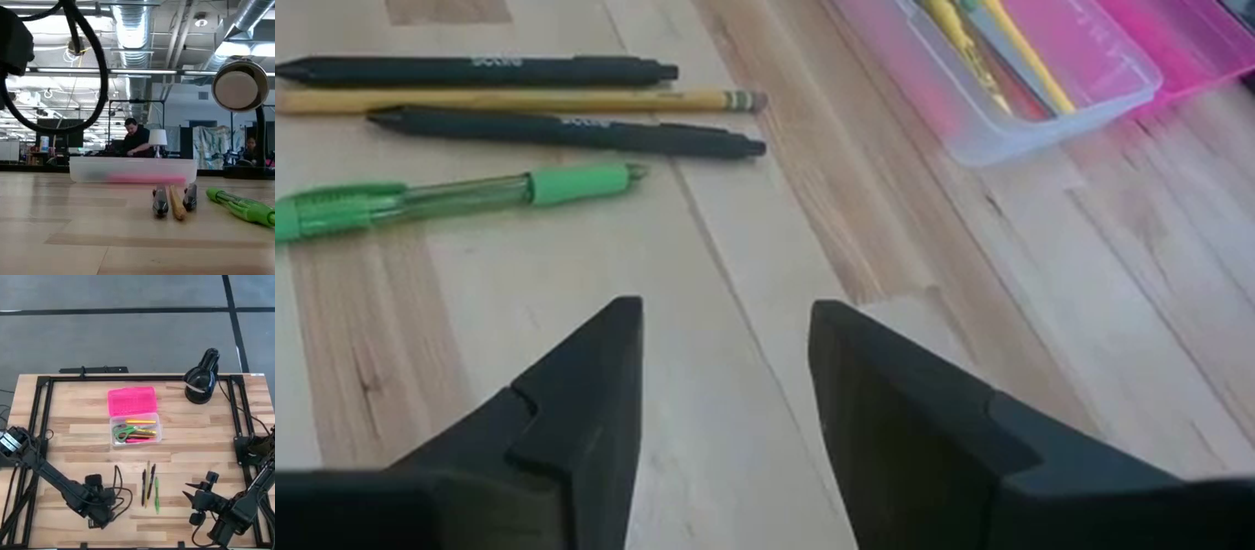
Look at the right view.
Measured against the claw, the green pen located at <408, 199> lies left.
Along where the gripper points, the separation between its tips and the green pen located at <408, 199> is 110 millimeters.
